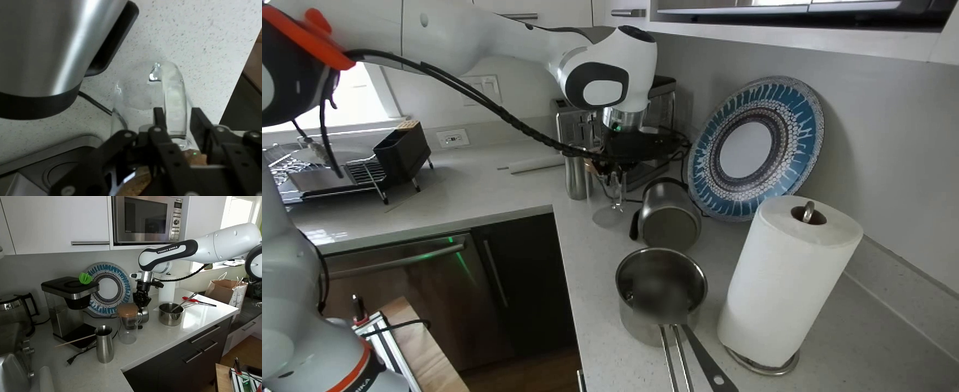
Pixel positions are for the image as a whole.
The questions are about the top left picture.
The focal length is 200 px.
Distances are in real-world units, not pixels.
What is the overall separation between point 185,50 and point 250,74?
528 millimetres

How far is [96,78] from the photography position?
326 millimetres

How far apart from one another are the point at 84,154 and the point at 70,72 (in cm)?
22.1

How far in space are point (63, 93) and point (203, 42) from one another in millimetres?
212

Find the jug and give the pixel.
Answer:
[139, 95]

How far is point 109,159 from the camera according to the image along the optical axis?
0.321ft

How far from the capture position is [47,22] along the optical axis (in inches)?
6.07

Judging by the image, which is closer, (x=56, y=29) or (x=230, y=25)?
(x=56, y=29)

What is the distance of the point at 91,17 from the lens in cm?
16.8

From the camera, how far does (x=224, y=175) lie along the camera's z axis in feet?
0.289

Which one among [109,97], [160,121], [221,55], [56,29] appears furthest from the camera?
[109,97]

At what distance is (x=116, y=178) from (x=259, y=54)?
1.061 meters

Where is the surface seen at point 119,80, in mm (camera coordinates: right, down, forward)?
(-18, -29, 330)

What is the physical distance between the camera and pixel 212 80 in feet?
1.098

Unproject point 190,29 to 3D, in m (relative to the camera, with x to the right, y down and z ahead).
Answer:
(0.085, -0.099, 0.285)

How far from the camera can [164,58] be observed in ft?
1.019

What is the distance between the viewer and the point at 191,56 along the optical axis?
0.309 meters

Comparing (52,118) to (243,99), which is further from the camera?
(243,99)
